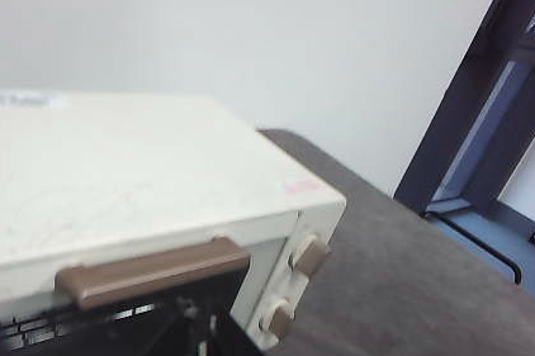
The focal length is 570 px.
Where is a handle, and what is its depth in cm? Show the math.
Position in the image: (152, 270)
Endpoints: (148, 253), (156, 291)
Apparent size = √((156 - 148)² + (291 - 253)²) = 39 px
True size ≈ 2.5 cm
Depth = focal length × true size / apparent size = 570 × 2.5 / 39 = 36.5 cm
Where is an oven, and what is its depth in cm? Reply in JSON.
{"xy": [67, 219], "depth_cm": 34.6}
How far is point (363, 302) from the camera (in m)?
0.758
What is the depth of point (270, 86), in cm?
115.5
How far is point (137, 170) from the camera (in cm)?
42.7
